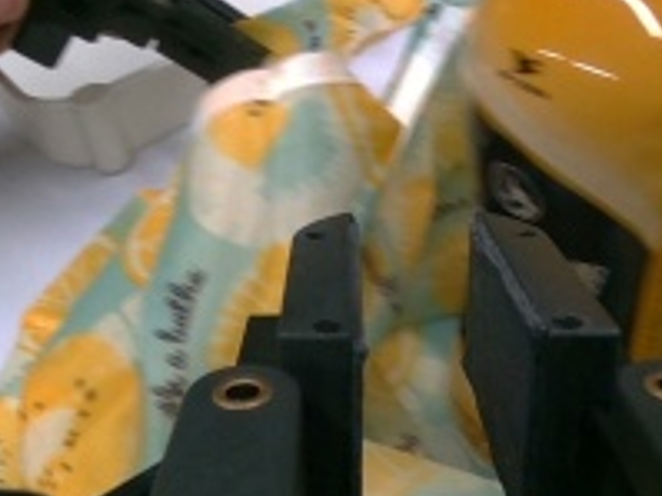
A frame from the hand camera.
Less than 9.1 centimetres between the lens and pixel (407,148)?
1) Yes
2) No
2)
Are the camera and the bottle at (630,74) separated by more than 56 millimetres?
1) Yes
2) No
1)
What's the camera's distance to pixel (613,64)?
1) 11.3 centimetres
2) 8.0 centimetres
1)
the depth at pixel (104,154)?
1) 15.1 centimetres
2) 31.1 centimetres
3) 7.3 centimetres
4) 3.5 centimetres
2)
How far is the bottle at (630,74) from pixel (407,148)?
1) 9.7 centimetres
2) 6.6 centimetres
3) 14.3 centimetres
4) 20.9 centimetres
2)
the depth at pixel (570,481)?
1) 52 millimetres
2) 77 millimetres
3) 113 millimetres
2)
